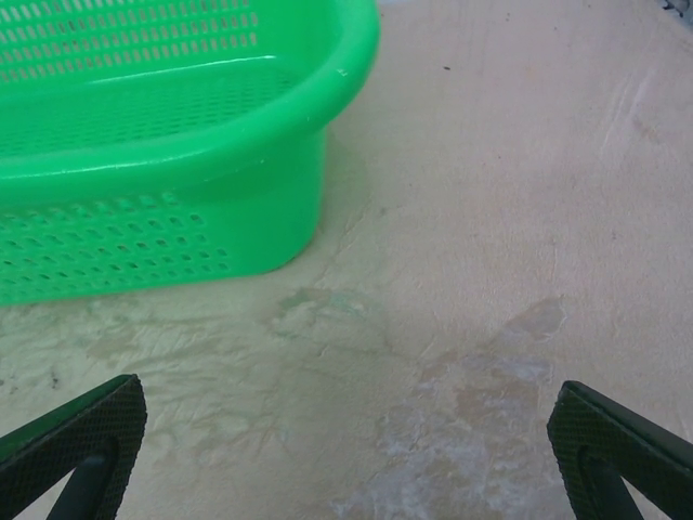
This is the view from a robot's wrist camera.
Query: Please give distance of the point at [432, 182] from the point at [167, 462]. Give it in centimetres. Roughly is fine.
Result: 17
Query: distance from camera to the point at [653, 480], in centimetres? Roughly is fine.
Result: 7
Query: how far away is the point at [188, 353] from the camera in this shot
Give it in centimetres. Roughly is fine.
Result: 18
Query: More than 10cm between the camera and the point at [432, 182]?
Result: Yes.
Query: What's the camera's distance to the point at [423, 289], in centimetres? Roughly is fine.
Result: 18
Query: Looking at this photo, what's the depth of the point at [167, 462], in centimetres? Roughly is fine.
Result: 15
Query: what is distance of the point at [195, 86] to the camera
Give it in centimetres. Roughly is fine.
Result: 31
